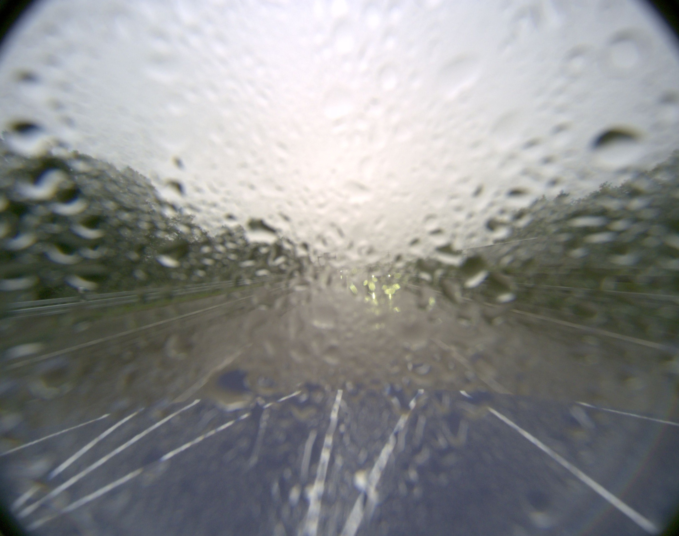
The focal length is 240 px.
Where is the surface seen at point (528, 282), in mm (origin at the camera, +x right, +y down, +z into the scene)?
(7222, 437, 9163)

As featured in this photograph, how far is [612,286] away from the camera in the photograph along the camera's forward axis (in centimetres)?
620

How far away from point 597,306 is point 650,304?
109cm

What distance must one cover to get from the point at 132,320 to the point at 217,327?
4.48 meters

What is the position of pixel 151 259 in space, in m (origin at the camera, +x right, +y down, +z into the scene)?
(-23.08, -1.31, 29.04)

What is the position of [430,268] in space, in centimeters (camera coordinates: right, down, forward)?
(865, -20, 2312)

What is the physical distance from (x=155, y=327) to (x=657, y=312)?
1289 centimetres

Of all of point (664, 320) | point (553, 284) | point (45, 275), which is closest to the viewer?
point (664, 320)

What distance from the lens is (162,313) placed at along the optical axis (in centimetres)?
1031

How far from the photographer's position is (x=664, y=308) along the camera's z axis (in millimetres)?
5022

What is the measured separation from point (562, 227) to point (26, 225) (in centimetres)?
5649

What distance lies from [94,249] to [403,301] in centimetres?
2986

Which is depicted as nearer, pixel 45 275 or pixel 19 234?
pixel 19 234

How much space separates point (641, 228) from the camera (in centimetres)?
2927

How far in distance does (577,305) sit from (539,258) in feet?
71.4

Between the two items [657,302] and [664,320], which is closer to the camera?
[664,320]

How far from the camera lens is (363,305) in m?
10.4

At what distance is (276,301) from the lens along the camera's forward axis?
12830 mm

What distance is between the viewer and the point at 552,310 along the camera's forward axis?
7.68m

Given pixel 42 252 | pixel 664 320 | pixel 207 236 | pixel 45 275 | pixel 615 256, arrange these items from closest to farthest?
pixel 664 320 < pixel 42 252 < pixel 45 275 < pixel 615 256 < pixel 207 236

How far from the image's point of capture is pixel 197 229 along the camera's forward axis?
37.2m

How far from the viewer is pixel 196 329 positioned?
7087mm
